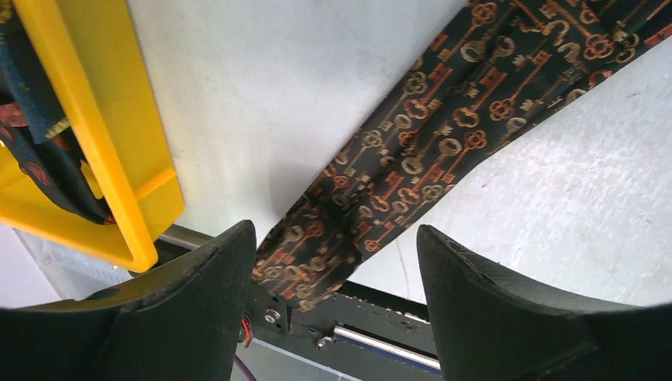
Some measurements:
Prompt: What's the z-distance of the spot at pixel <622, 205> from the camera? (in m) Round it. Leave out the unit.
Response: 0.17

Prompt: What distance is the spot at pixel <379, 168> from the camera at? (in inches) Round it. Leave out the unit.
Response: 8

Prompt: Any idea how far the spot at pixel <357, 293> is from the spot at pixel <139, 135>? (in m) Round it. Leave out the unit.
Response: 0.20

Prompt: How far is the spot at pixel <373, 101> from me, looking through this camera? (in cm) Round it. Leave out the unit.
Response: 18

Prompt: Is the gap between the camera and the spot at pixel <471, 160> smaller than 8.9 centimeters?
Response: no

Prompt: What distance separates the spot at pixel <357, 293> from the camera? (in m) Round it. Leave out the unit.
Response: 0.28

